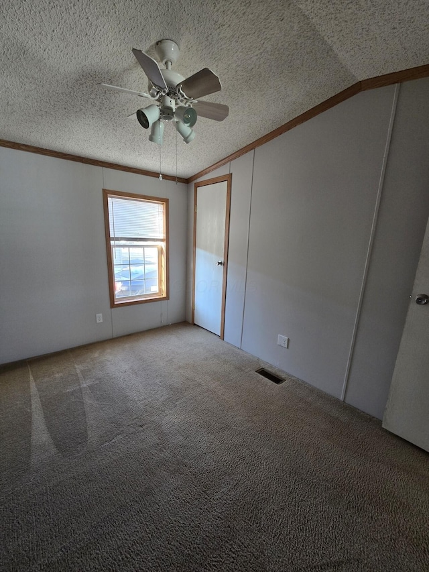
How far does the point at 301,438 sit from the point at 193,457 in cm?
82

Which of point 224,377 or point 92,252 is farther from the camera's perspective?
point 92,252

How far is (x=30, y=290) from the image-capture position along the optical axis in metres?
2.55

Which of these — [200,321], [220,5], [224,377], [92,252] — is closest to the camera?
[220,5]

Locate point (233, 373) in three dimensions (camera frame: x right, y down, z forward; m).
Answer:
(0.21, 0.96, 2.52)

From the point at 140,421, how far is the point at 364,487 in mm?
1567

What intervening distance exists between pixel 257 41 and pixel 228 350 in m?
2.85

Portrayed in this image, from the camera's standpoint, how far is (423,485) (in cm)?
141

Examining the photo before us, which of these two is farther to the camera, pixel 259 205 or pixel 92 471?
pixel 259 205

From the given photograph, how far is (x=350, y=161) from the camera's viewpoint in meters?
1.87

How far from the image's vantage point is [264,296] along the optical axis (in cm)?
265

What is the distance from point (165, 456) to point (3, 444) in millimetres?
1129

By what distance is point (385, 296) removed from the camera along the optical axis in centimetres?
179

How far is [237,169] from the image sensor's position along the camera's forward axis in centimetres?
278

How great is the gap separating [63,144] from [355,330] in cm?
335

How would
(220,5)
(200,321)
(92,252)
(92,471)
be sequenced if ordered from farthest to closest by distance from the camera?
(200,321), (92,252), (92,471), (220,5)

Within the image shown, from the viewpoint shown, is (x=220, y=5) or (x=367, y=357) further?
(x=367, y=357)

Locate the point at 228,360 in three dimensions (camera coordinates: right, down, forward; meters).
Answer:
(0.17, 0.90, 2.78)

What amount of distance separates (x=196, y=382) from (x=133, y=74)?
8.41 feet

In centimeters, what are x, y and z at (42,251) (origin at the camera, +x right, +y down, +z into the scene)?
(-194, -39, 258)

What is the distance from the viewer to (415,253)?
1631 millimetres

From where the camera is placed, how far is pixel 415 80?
154 cm

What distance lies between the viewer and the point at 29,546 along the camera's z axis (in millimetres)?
1062
